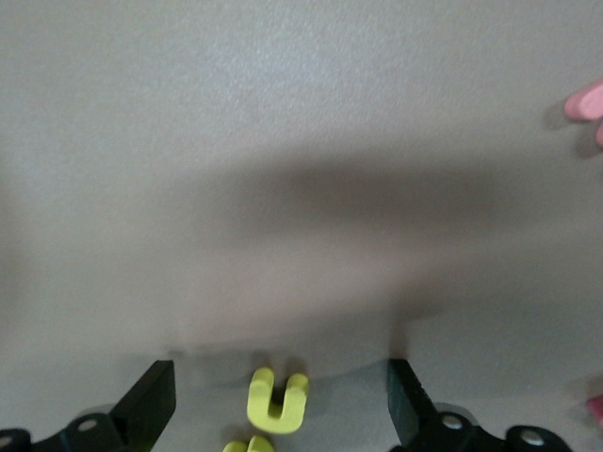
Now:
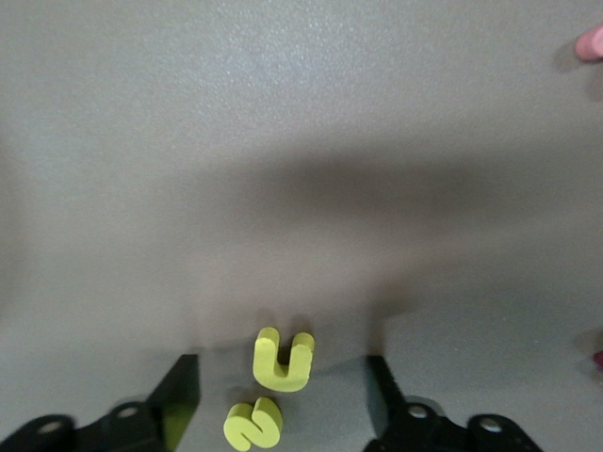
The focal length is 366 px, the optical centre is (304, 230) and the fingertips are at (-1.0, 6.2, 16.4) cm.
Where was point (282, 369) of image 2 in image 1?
[276, 410]
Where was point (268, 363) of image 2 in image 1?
[262, 405]
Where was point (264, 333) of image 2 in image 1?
[258, 375]
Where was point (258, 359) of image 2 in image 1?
[252, 400]
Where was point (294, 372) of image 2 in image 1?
[288, 415]
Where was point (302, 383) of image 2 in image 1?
[297, 425]
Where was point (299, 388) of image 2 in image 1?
[292, 429]
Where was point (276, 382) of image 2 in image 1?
[270, 424]
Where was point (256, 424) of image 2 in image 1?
out of view
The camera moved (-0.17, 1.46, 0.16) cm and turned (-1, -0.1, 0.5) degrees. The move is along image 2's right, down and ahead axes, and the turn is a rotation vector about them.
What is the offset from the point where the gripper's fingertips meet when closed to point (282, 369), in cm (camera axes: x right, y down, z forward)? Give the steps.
Same point in image 1: (276, 410)
Lens distortion: small
With the camera's turn undone = (276, 410) rotated by (1, 0.1, -0.5) degrees = (278, 402)
Disparity in y = 402 - 369 = 33 px
Pixels from centre = 402 - 230 = 172 px
Depth = (focal length · move down - pixels from centre · move ahead) / disparity = (366 · 1.46 - 172 · 0.16) / 33 = (534.36 - 27.52) / 33 = 506.84 / 33 = 15.4 cm
Right of the camera = (x - centre x) · depth / focal length = (282 - 304) · 15.4 / 366 = -0.9 cm
Down from the camera = (y - centre y) · depth / focal length = (369 - 230) · 15.4 / 366 = 5.8 cm
Offset = (right, down, depth) - fingertips = (-0.9, 5.8, 15.4) - (-1.0, 6.2, 16.4) = (0.1, -0.4, -1.0) cm
If I closed now, would that point be between the fingertips? yes
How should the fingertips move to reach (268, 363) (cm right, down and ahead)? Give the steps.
Same point in image 1: (262, 405)
Lens distortion: small
With the camera's turn undone = (262, 405) rotated by (1, 0.1, -0.5) degrees = (264, 398)
Disparity in y = 398 - 363 = 35 px
Pixels from centre = 398 - 230 = 168 px
Depth = (focal length · move down - pixels from centre · move ahead) / disparity = (366 · 1.46 - 168 · 0.16) / 35 = (534.36 - 26.88) / 35 = 507.48 / 35 = 14.5 cm
Right of the camera = (x - centre x) · depth / focal length = (268 - 304) · 14.5 / 366 = -1.4 cm
Down from the camera = (y - centre y) · depth / focal length = (363 - 230) · 14.5 / 366 = 5.3 cm
Offset = (right, down, depth) - fingertips = (-1.4, 5.3, 14.5) - (-1.0, 6.2, 16.4) = (-0.4, -0.9, -1.9) cm
If I closed now, would that point be between the fingertips? maybe
